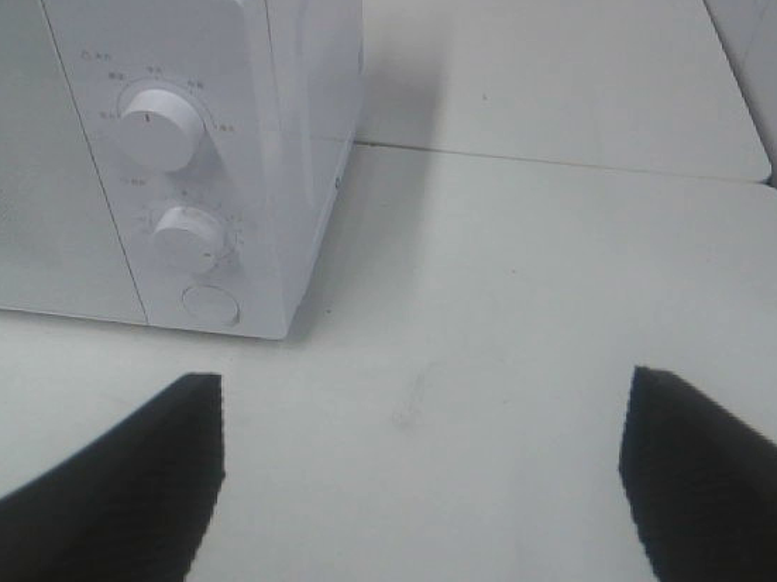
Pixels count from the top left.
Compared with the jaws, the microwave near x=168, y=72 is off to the left.
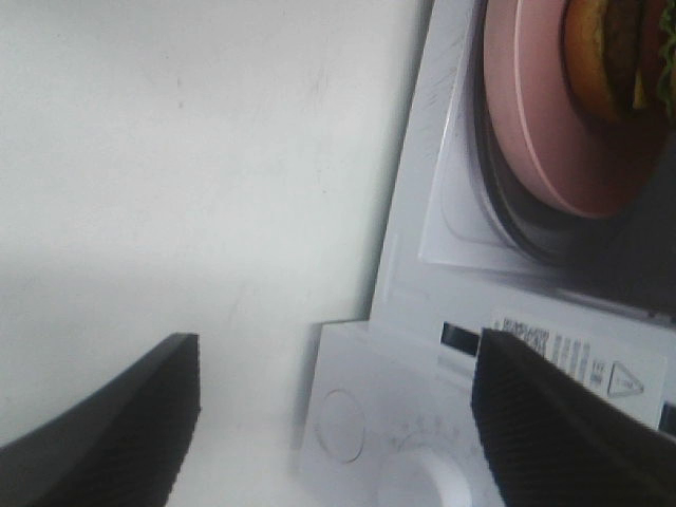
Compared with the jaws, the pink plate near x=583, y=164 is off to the right.
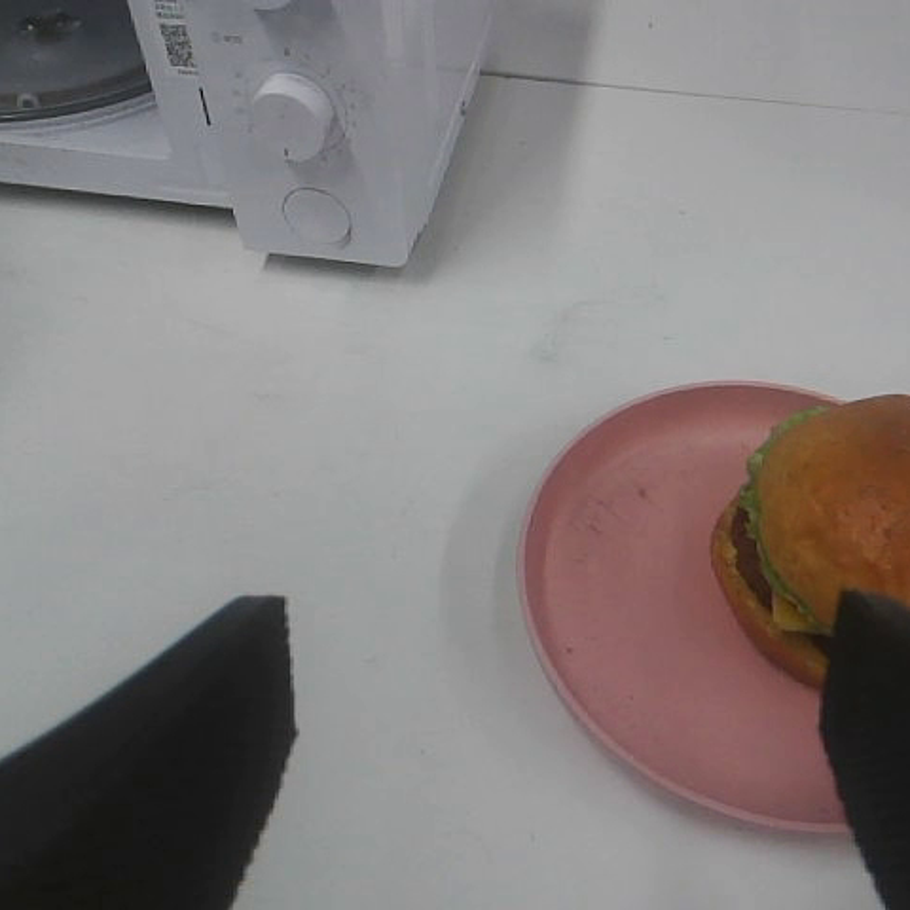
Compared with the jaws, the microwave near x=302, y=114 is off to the left.
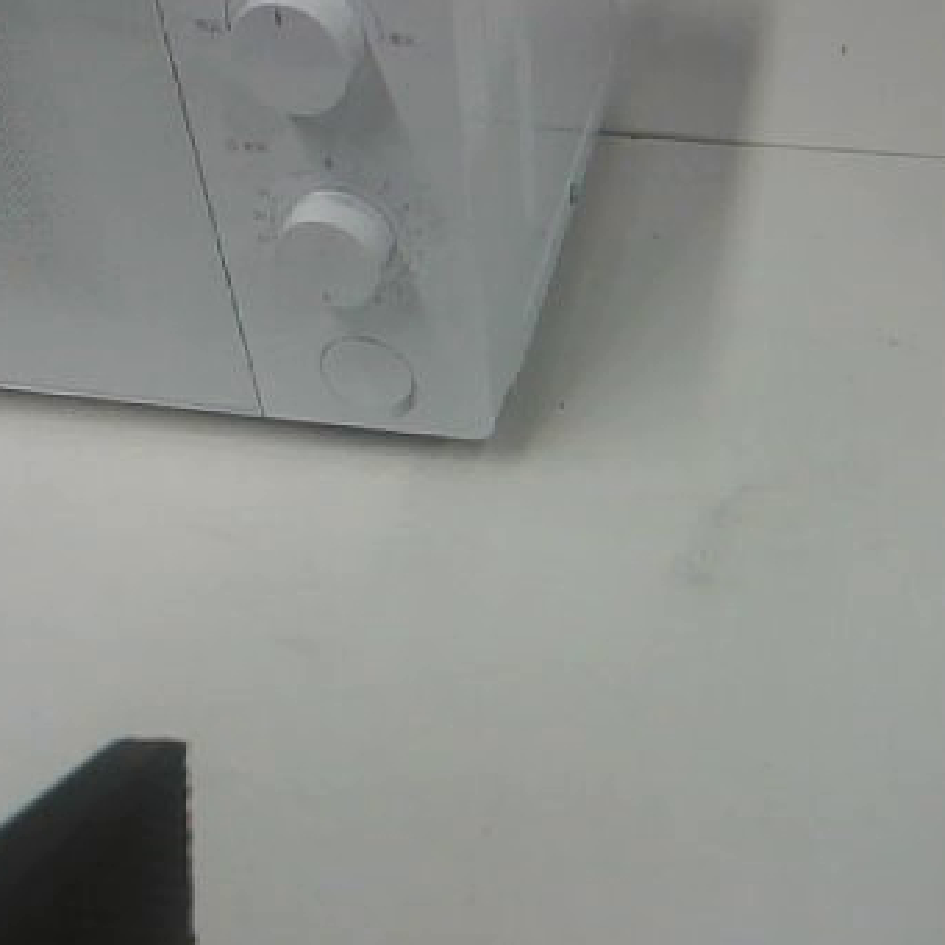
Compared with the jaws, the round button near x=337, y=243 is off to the left.
